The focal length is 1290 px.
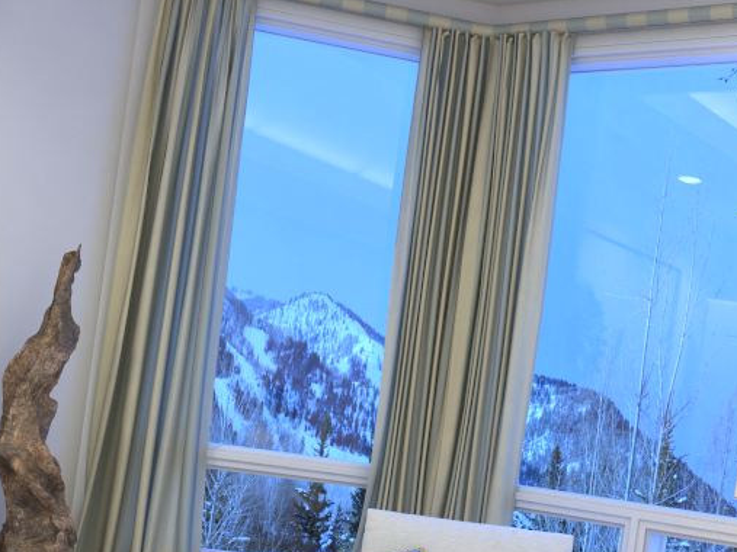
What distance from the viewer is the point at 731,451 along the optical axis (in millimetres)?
3920

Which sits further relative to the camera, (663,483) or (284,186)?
(284,186)

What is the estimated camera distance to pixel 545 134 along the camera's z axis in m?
4.43

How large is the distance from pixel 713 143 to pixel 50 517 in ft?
7.89

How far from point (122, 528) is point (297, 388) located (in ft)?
2.52

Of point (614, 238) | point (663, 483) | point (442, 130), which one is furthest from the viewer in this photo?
point (442, 130)

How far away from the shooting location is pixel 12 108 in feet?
13.8

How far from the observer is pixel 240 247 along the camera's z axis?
15.1ft

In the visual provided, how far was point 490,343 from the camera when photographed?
4439 millimetres

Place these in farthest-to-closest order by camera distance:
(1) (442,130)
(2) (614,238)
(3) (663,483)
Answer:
(1) (442,130) > (2) (614,238) > (3) (663,483)

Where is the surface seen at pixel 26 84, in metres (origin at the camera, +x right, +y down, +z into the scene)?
(-1.06, -0.58, 4.24)

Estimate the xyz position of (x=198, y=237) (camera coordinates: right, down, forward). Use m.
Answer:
(-0.56, -0.12, 4.43)

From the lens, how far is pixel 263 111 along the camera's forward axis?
4671 millimetres

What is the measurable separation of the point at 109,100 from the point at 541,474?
6.27 feet

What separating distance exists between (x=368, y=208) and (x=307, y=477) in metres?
0.98

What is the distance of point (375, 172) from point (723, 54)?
1274 millimetres

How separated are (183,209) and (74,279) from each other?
0.43m

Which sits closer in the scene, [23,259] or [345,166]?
[23,259]

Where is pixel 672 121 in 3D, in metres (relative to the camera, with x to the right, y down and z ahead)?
(1.00, -0.51, 4.28)

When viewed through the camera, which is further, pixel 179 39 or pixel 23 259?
pixel 179 39

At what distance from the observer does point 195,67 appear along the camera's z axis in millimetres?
4537

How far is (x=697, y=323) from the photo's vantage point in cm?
408

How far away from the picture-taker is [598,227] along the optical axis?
14.4ft
